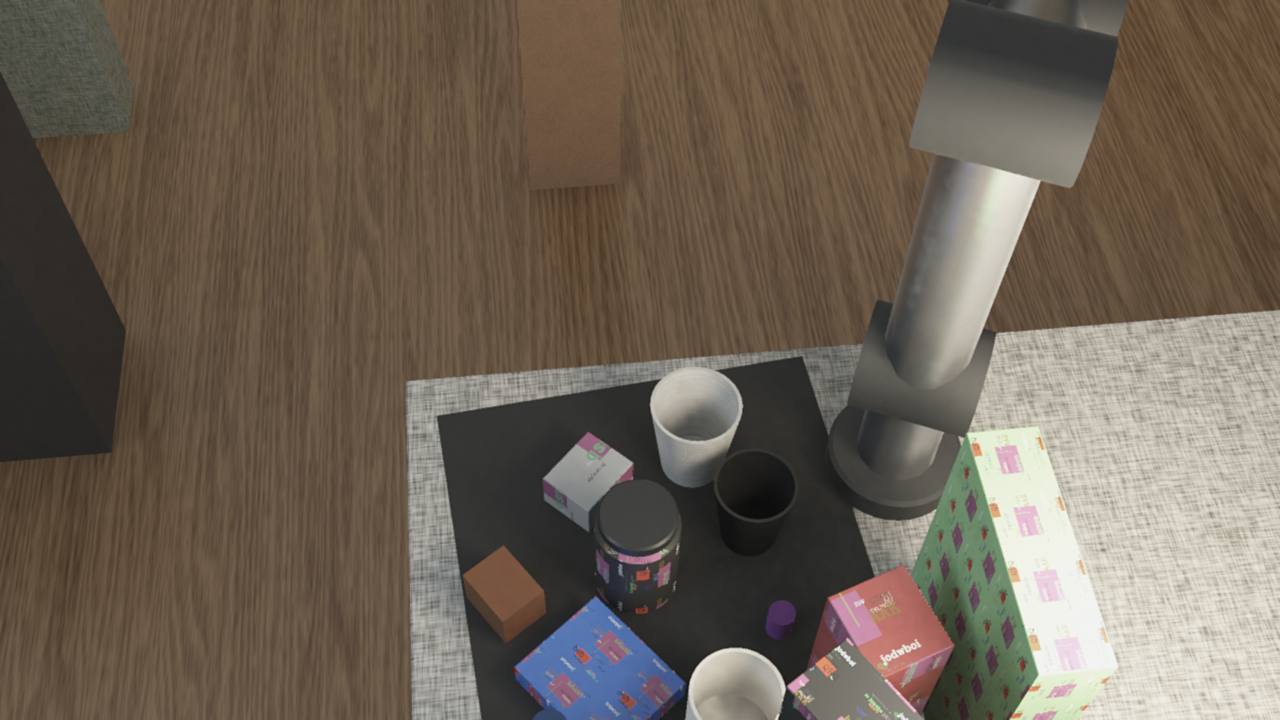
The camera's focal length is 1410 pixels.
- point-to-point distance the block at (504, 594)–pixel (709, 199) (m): 1.5
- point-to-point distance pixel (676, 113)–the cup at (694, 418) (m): 1.5
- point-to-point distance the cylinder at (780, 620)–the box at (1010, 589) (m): 0.3
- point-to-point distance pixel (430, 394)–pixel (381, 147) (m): 1.4
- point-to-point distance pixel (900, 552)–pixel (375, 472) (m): 1.2
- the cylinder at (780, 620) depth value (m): 1.3
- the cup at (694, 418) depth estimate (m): 1.4
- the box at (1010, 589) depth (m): 1.0
